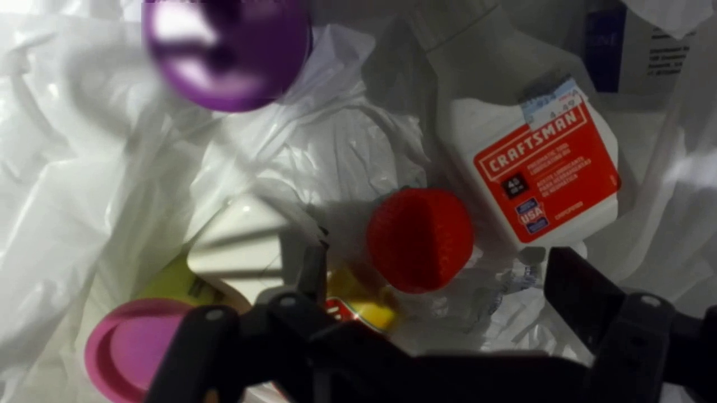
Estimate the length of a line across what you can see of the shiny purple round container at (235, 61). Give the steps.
Physical size ≈ 4.4 cm
Opposite edges: (150, 56), (309, 56)
Size in pixels = 309 - 150 = 159 px
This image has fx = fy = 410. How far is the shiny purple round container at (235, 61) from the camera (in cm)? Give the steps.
Distance from the camera = focal length * physical size / size in pixels = 410 * 4.4 / 159 = 11.3 cm
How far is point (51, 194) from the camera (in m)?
0.129
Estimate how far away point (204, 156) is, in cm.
17.3
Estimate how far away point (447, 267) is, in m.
0.164
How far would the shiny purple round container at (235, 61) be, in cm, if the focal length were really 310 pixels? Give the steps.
Distance from the camera = focal length * physical size / size in pixels = 310 * 4.4 / 159 = 8.6 cm
